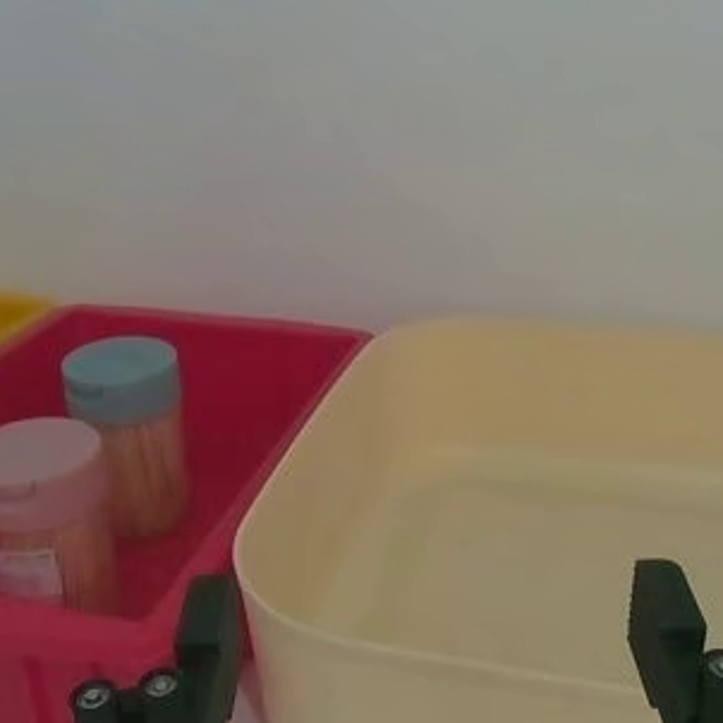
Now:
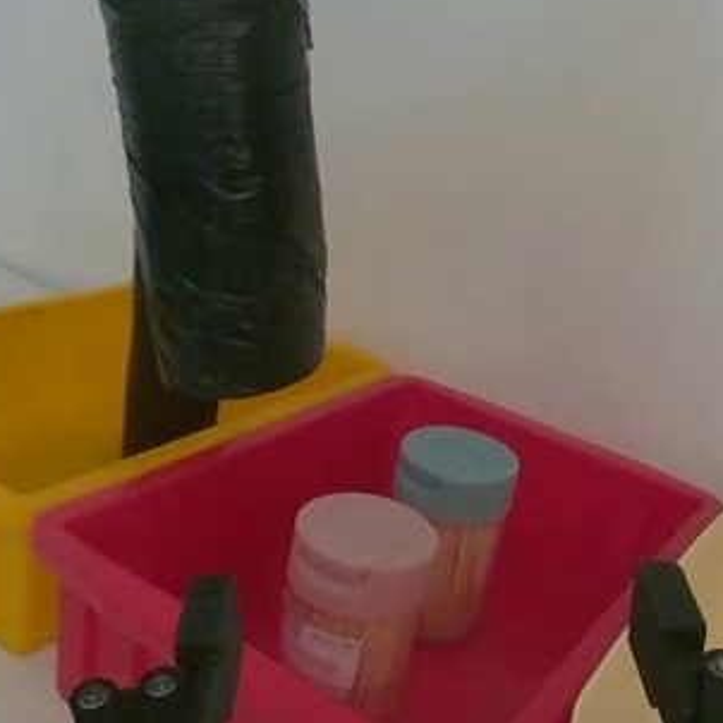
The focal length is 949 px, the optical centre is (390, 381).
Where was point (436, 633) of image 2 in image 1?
[150, 525]
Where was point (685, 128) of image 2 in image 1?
[249, 6]
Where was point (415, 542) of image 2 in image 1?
[78, 446]
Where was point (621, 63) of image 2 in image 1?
out of view
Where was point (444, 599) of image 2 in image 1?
[144, 493]
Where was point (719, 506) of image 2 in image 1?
[368, 336]
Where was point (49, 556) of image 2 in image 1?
out of view
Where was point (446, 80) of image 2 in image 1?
[17, 9]
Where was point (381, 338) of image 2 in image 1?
[42, 278]
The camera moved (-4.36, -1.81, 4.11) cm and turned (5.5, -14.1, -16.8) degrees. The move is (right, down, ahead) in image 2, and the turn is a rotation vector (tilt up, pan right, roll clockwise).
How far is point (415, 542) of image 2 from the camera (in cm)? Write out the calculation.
Match in image 1: (78, 446)
Lens distortion: small
With the camera's turn undone = (78, 446) rotated by (-5.5, 14.1, 16.8) degrees = (300, 476)
Parallax in x = 300 - 415 = -115 px
Pixels from centre = 300 - 390 = -90 px
Depth = (focal length * move right - pixels from centre * move ahead) / parallax = (949 * (-4.36) - (-90) * 4.11) / (-115) = (-4137.64 - (-369.9)) / (-115) = -3767.74 / (-115) = 32.8 cm
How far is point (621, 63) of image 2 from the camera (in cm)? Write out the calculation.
Match in image 1: out of view, so can't triangulate
Depth: about 46.8 cm
